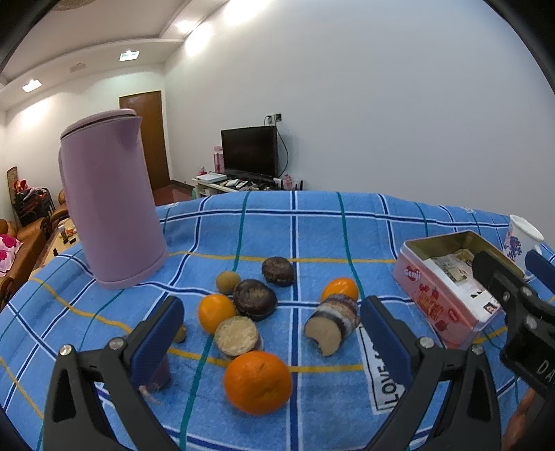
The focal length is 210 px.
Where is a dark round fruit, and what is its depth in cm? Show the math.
Pixel: (278, 271)
Edge pixels: (262, 271), (294, 271)
Size in the image = 294 − 262 = 32 px
Actual size ≈ 3.8 cm
Distance from the camera = focal length × actual size ÷ size in the image = 210 × 3.8 ÷ 32 = 24.9 cm
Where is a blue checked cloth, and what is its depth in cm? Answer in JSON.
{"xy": [346, 393], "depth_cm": 12.4}
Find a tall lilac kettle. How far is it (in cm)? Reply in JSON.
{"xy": [103, 166], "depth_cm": 17.9}
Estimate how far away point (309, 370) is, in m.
0.148
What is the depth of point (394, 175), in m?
1.146
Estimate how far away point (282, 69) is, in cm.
138.0
